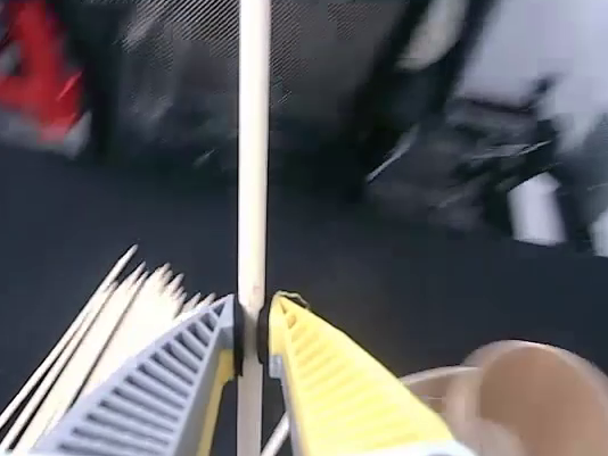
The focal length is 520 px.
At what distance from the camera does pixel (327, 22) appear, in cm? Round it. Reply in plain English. The z-distance from the camera to pixel (327, 22) is 51 centimetres.
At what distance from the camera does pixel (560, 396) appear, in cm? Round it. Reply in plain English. The z-distance from the camera to pixel (560, 396) is 28 centimetres.
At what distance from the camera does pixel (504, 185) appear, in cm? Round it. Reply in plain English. The z-distance from the camera to pixel (504, 185) is 172 centimetres.
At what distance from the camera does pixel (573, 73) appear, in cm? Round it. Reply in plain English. The z-distance from the camera to pixel (573, 73) is 140 centimetres.
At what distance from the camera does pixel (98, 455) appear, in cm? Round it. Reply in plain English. The z-distance from the camera to pixel (98, 455) is 8 centimetres.
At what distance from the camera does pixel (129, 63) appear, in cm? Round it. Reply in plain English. The z-distance from the camera to pixel (129, 63) is 58 centimetres.
